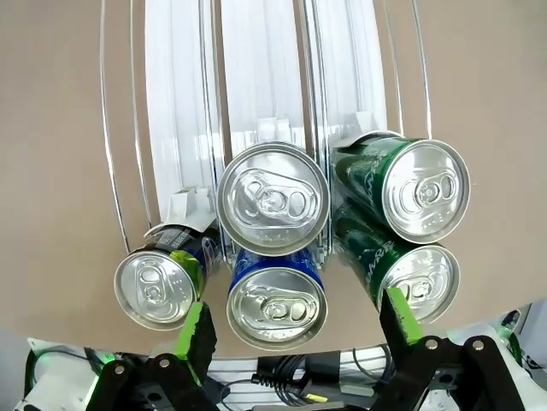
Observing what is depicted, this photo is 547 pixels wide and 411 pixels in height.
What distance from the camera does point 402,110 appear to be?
0.861 feet

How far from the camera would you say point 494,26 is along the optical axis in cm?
23.8

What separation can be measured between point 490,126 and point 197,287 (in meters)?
0.321

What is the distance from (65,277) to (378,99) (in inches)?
15.08

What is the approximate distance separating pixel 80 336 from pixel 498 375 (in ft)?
1.375

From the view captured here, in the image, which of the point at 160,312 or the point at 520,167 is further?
the point at 520,167

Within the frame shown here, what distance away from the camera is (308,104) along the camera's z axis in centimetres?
25.5

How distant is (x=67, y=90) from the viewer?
9.83 inches

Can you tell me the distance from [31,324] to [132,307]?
1.027 feet

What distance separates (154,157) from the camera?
26.4 cm

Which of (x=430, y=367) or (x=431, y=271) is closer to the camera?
(x=430, y=367)

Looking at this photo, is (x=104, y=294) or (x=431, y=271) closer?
(x=431, y=271)

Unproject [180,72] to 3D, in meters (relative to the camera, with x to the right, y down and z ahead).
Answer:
(-0.081, -0.120, 0.246)

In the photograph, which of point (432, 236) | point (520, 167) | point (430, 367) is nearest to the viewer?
point (430, 367)

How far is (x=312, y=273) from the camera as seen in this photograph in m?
0.150

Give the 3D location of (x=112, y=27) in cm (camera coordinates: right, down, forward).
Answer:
(-15.6, -17.6, 23.6)

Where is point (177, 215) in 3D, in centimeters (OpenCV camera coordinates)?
(-7.3, 0.5, 22.9)

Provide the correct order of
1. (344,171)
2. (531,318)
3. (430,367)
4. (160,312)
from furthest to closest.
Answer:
(531,318), (344,171), (160,312), (430,367)

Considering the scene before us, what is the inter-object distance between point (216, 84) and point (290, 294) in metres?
0.189

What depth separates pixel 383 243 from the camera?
0.536 feet

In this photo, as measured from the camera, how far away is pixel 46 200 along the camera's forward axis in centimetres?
27.7

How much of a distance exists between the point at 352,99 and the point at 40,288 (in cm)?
41.4

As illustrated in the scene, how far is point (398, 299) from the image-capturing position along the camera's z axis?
0.396 ft
